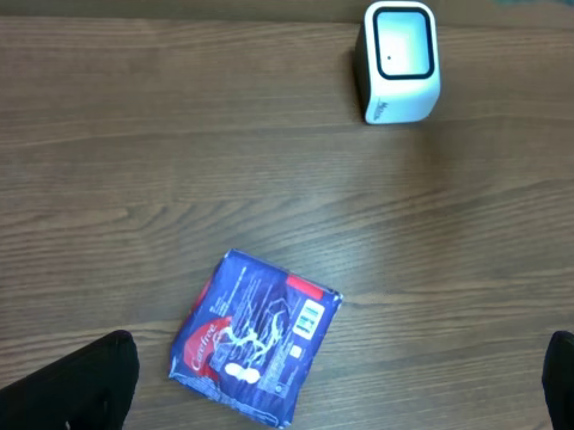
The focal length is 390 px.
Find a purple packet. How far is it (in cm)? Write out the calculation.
Position in the image: (254, 329)
Opposite edges: (223, 403), (280, 268)
Span in the image = √((280 - 223)² + (403 - 268)²) = 147 px
Physical span ≈ 12.4 cm
Distance = focal length · physical span / span in the image = 390 · 12.4 / 147 = 32.9 cm
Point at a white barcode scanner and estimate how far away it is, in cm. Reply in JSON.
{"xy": [397, 47], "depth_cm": 45.0}
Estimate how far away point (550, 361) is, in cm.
8.7
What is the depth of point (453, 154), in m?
0.510
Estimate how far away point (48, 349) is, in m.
0.364
